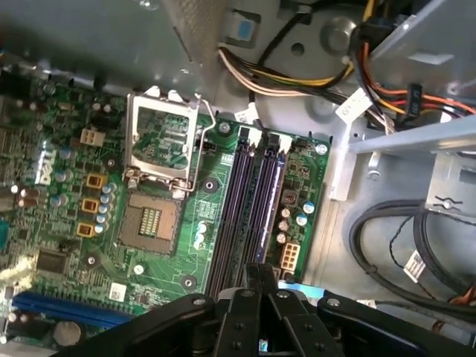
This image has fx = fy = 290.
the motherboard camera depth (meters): 0.217
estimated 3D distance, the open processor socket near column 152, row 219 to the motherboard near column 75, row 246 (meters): 0.062
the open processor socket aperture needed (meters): 0.040
